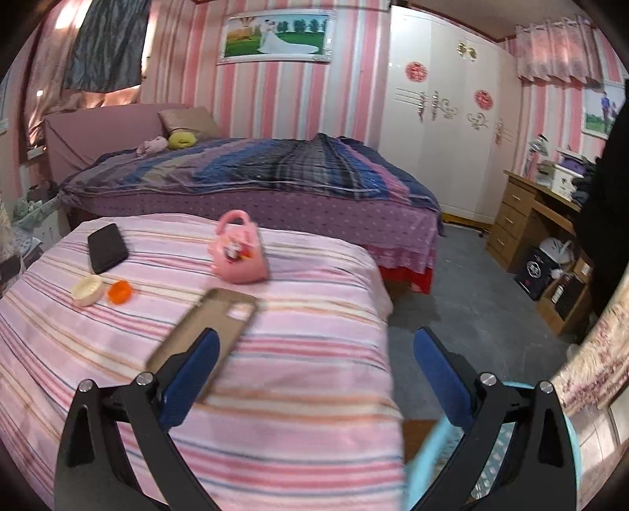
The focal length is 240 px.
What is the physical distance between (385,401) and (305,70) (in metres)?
2.914

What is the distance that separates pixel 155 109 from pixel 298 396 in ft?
9.138

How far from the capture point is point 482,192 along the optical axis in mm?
2013

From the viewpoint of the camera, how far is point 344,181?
0.861 meters

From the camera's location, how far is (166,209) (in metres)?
0.865

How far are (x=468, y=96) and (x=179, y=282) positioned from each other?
8.622 feet

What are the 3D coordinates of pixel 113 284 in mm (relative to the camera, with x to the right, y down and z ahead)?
(-296, 39, 262)

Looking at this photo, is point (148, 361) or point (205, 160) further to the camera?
point (205, 160)

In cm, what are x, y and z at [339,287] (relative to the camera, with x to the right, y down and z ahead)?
(3.3, 4.0, 32.2)

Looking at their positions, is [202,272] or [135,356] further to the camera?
[202,272]

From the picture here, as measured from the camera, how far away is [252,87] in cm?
220.0

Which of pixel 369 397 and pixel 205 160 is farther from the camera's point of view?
pixel 205 160

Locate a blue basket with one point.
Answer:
(427,452)

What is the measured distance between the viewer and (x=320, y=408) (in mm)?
179

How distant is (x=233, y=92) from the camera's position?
2.221 metres

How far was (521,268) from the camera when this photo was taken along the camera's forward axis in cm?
133.0

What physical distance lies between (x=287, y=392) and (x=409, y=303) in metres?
1.030

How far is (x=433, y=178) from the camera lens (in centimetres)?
203.1
